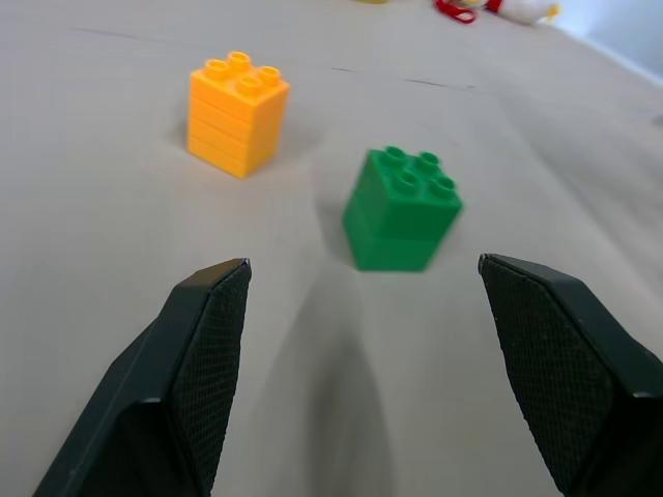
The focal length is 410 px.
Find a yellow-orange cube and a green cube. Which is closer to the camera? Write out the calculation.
Yellow-orange cube: at (236, 115), depth ≈ 16.5 cm
Green cube: at (401, 210), depth ≈ 14.4 cm
Depths: 14.4 < 16.5
Closer to the camera: green cube
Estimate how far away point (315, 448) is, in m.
0.109
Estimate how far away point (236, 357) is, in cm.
8.8
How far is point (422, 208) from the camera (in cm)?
14.6
